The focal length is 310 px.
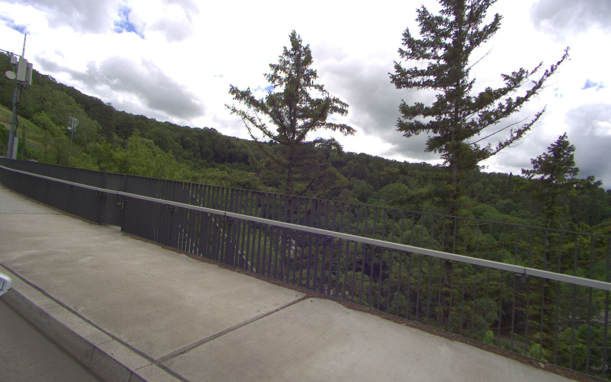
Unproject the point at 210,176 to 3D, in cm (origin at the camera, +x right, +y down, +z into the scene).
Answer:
(-375, -87, 1227)

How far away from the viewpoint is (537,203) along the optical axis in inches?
356

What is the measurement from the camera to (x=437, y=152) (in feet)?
44.4

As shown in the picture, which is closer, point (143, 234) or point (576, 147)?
point (143, 234)

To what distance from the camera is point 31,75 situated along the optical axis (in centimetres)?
2762

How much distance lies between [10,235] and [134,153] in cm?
790

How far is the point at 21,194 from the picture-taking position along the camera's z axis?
12.3 meters

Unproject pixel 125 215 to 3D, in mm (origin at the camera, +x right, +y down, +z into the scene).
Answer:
(-4176, 356, 7245)

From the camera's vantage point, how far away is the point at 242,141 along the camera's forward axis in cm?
1543

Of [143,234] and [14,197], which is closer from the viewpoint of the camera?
[143,234]

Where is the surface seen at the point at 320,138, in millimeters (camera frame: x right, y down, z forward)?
(669, -2892, 15583)

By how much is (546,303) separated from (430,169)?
5948 mm

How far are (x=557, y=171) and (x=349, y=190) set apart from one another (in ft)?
27.0

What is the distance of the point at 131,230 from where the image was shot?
707 centimetres

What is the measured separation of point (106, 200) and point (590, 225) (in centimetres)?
1230

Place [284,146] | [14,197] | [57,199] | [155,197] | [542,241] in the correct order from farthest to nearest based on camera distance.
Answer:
[284,146], [14,197], [57,199], [542,241], [155,197]

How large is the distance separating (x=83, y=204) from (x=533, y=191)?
42.1 ft

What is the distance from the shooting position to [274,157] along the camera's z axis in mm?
14559

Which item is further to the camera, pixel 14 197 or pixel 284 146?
pixel 284 146

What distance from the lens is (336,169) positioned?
55.4 feet

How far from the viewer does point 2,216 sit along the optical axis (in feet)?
24.7

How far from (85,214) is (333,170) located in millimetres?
11027

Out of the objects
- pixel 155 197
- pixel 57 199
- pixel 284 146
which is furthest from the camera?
pixel 284 146
